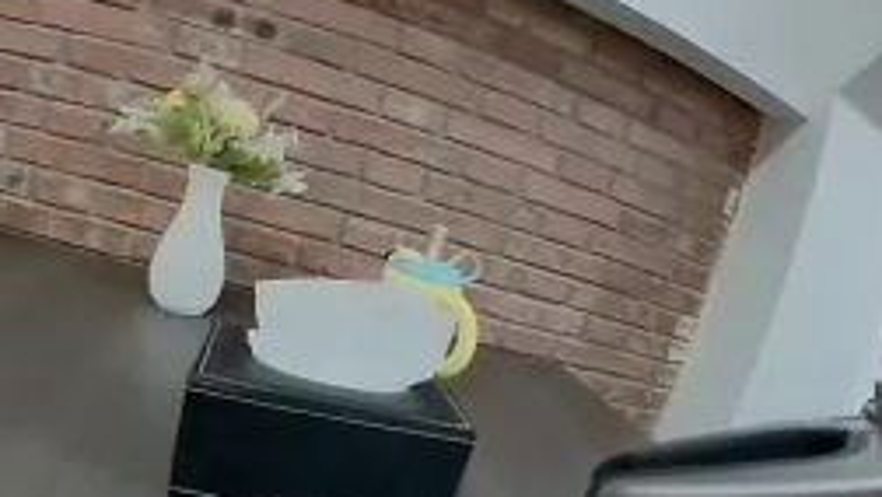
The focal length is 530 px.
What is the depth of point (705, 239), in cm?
111.0
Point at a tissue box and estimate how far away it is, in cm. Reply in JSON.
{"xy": [278, 446], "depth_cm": 34.7}
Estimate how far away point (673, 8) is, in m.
0.82
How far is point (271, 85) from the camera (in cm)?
85.8
